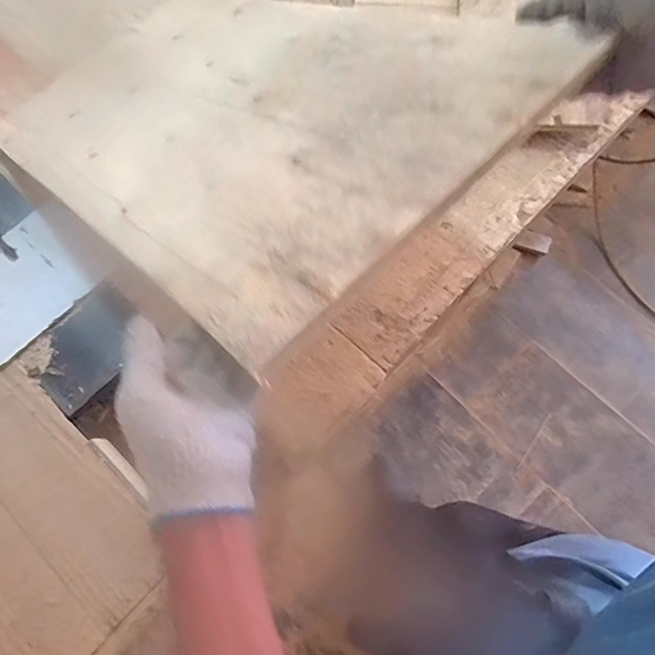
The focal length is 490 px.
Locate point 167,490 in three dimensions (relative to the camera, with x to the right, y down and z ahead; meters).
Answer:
(-0.099, 0.101, 0.295)

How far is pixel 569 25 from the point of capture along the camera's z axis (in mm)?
455

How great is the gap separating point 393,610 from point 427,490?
331mm

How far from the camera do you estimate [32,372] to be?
0.619m

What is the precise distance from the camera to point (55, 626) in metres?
0.515

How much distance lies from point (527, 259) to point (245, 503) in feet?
4.923

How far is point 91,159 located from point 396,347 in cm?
43.9

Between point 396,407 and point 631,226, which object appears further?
point 631,226

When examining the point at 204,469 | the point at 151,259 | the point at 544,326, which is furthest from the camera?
the point at 544,326

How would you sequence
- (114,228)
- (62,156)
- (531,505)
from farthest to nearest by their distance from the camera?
1. (531,505)
2. (62,156)
3. (114,228)

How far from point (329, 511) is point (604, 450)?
0.792 metres

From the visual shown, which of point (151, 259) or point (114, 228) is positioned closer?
point (151, 259)

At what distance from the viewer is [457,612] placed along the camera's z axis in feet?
4.206

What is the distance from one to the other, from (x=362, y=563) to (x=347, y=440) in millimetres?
338

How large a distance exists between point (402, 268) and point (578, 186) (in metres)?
1.290

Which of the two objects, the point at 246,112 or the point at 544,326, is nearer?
the point at 246,112

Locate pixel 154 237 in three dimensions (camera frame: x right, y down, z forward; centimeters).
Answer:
(-15.7, -8.1, 44.4)

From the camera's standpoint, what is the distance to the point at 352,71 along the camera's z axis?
0.519m

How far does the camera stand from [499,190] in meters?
0.729

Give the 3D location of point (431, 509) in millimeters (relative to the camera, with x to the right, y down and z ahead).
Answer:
(284, 501, 1348)

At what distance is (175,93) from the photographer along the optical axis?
62.5cm

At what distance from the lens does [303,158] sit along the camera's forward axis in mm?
447

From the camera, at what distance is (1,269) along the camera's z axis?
26.76 inches
